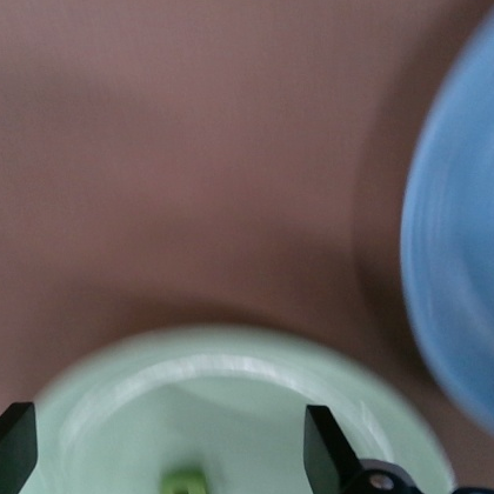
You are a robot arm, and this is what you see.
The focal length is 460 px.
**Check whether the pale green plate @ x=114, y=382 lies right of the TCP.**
No

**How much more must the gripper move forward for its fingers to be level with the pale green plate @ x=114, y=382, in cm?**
2.8

